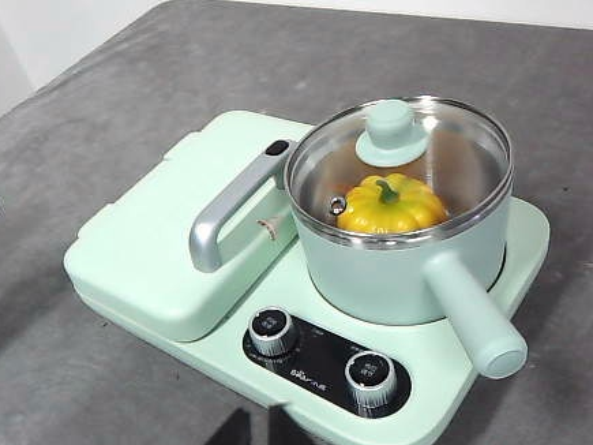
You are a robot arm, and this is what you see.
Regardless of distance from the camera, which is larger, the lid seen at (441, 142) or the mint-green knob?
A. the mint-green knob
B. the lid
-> B
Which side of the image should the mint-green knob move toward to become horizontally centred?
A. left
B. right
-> A
